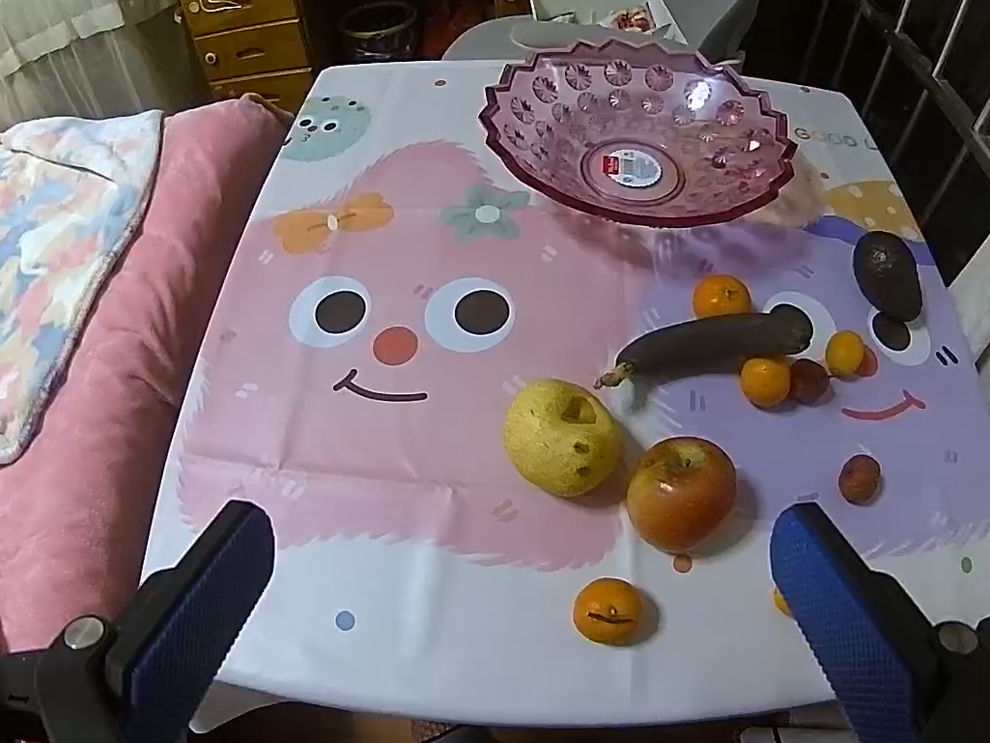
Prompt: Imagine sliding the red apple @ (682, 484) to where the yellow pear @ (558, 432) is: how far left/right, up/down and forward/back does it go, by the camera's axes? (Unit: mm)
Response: 69 millimeters to the left, 29 millimeters up and 17 millimeters forward.

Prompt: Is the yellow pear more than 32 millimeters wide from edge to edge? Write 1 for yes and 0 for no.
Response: 1

